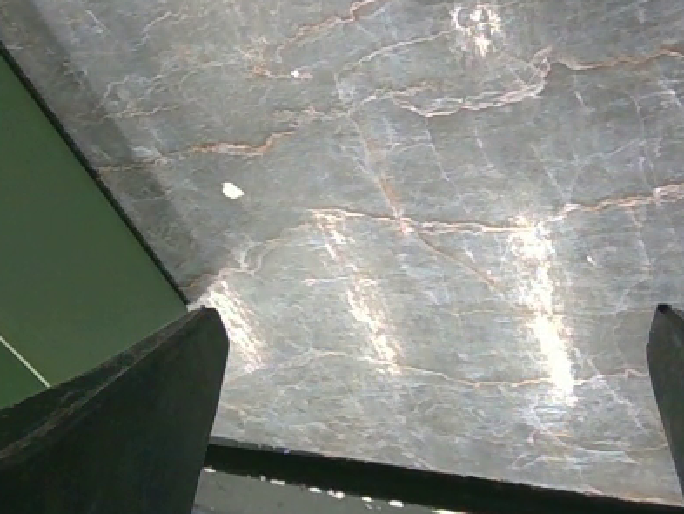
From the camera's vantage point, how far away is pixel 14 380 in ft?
1.004

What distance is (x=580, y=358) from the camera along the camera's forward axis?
9.07 inches

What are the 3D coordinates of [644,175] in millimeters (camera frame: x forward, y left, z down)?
(174, -74, -20)

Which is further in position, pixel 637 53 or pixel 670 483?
pixel 670 483

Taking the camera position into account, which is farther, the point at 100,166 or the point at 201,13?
the point at 100,166

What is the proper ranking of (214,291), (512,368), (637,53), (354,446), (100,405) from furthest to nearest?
(354,446) → (214,291) → (512,368) → (637,53) → (100,405)

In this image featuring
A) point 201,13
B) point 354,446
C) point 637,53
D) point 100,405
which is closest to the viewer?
point 100,405

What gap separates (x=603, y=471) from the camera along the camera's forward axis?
27.0 centimetres

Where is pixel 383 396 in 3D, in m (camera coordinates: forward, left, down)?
(0.289, -0.017, 0.053)

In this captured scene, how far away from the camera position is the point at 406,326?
0.253 meters

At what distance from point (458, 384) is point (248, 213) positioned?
9.5 cm

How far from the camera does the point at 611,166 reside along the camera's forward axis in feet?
0.578

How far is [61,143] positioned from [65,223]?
2.6 cm

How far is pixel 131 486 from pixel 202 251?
0.543ft

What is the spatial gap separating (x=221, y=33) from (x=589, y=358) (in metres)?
0.144

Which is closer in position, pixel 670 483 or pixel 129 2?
pixel 129 2

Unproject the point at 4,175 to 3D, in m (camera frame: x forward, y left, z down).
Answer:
(0.231, 0.096, -0.024)

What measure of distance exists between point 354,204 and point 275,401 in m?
0.132

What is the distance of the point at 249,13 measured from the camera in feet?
0.618

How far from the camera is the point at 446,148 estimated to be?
194 millimetres

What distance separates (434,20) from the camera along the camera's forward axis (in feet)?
0.553

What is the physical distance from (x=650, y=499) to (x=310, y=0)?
0.707 ft

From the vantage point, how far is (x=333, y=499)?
1.219 ft
